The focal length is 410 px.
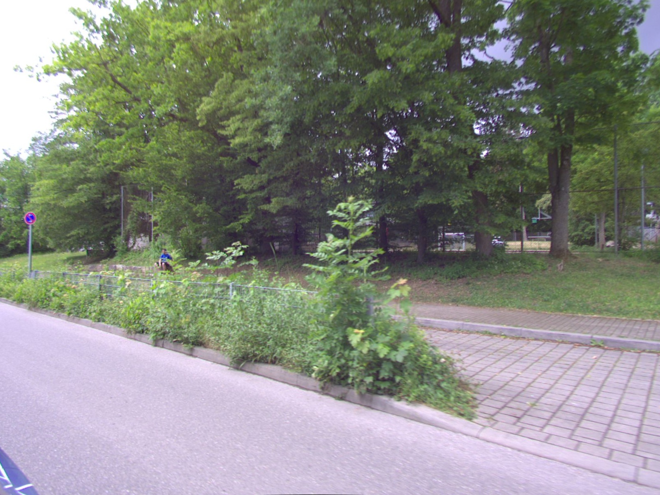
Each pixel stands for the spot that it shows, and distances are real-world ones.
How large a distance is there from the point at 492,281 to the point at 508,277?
51 cm

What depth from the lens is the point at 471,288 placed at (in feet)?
36.0

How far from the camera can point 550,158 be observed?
13.6m

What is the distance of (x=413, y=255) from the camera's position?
596 inches

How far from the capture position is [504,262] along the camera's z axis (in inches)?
499

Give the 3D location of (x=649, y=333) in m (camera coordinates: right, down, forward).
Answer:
(4.83, 1.27, 6.40)

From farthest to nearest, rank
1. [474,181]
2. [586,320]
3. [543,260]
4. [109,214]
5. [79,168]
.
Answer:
[109,214], [79,168], [543,260], [474,181], [586,320]

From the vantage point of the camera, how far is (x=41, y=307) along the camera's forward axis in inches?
409

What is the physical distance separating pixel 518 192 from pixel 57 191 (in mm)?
25968

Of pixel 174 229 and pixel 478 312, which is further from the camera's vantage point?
pixel 174 229

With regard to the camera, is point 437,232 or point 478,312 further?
point 437,232

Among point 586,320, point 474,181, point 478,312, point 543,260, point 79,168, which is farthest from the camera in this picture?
point 79,168

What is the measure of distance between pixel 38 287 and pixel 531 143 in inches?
527

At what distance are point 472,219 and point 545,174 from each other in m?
2.39

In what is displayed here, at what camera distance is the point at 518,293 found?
34.0 feet

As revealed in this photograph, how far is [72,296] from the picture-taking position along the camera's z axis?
9.33 meters

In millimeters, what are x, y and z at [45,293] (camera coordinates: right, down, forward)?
(-7394, 1176, 10476)

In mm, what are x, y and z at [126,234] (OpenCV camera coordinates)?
(-12882, -791, 25630)

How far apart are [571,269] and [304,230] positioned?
10374mm

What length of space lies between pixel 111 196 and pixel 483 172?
27273 mm

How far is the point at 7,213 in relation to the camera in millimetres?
52643

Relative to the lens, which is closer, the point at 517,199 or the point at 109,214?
the point at 517,199

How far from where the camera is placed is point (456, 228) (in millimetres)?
12253
